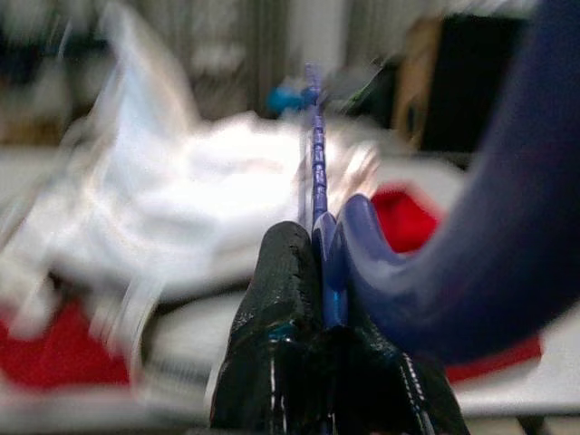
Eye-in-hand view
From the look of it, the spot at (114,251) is 282mm from the camera.
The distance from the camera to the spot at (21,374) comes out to 269mm.
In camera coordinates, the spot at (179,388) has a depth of 249mm.
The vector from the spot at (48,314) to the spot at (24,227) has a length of 79mm.
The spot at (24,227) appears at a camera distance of 314mm.
